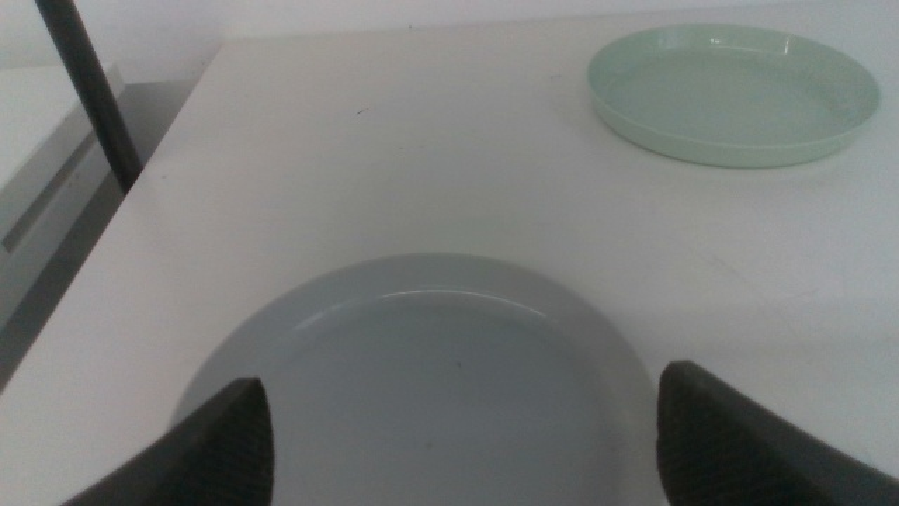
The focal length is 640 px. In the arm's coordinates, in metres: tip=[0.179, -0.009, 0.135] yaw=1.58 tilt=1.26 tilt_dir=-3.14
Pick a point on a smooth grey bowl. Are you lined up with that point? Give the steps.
Smooth grey bowl: pixel (420, 373)
Where the gripper would land if it went straight down: below the image
Gap right in the image ≈ -0.016 m
Gap up in the image ≈ 0.109 m
Image right, in the arm's axes = (cos(yaw), sin(yaw)) = (cos(1.58), sin(1.58)) = (-0.009, 1.000)
Image up, in the arm's axes = (-sin(yaw), cos(yaw)) = (-1.000, -0.009)
Move = gap right * image right + gap up * image up = -0.016 * (-0.009, 1.000) + 0.109 * (-1.000, -0.009) = (-0.109, -0.017) m
Goal = tip + move = (0.179, -0.009) + (-0.109, -0.017) = (0.070, -0.026) m
Distance to move = sqrt((-0.109)^2 + (-0.017)^2) = 0.110 m
Lined up (within 0.02 m)? 0.110 >= 0.02, so no
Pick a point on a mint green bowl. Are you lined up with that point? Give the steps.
Mint green bowl: pixel (731, 92)
Where the gripper would land if it went straight down: below the image
Gap right in the image ≈ 0.208 m
Gap up in the image ≈ 0.367 m
Image right, in the arm's axes = (cos(yaw), sin(yaw)) = (cos(1.58), sin(1.58)) = (-0.009, 1.000)
Image up, in the arm's axes = (-sin(yaw), cos(yaw)) = (-1.000, -0.009)
Move = gap right * image right + gap up * image up = 0.208 * (-0.009, 1.000) + 0.367 * (-1.000, -0.009) = (-0.369, 0.205) m
Goal = tip + move = (0.179, -0.009) + (-0.369, 0.205) = (-0.190, 0.196) m
Distance to move = sqrt((-0.369)^2 + 0.205^2) = 0.422 m
Lined up (within 0.02 m)? 0.422 >= 0.02, so no
